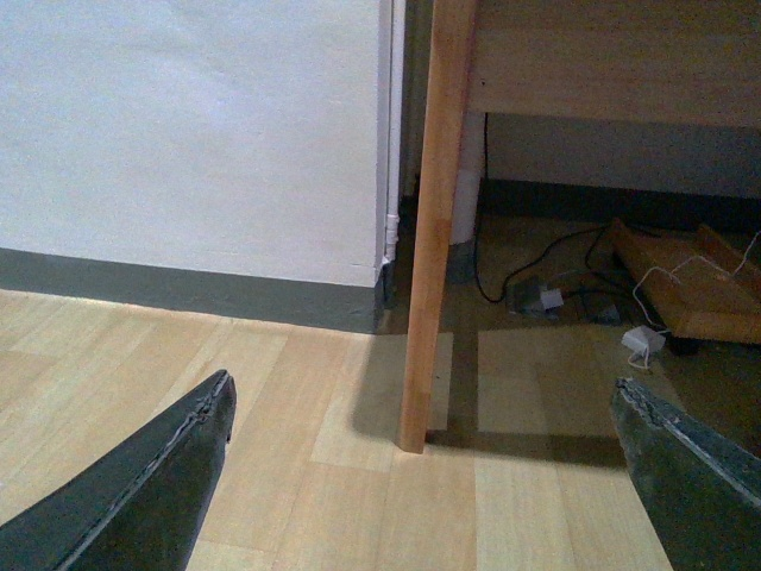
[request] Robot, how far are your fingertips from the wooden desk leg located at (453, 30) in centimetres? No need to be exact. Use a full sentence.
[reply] The distance separating the wooden desk leg located at (453, 30) from the fingertips is 42 cm.
